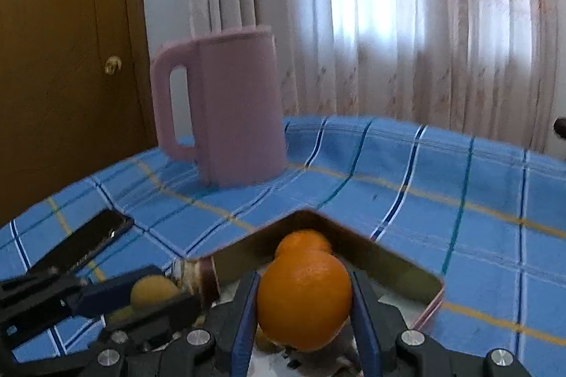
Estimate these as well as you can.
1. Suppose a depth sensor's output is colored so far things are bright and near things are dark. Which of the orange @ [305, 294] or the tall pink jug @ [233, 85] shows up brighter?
The tall pink jug.
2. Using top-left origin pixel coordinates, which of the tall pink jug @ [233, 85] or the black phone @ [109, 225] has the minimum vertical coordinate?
The tall pink jug.
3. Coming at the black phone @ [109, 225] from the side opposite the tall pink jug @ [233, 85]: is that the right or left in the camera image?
Left.
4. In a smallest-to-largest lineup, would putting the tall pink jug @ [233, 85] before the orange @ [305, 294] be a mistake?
Yes.
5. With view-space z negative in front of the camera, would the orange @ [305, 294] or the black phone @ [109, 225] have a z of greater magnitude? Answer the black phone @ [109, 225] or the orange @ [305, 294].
The black phone.
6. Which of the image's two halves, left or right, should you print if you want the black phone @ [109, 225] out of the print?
Right.
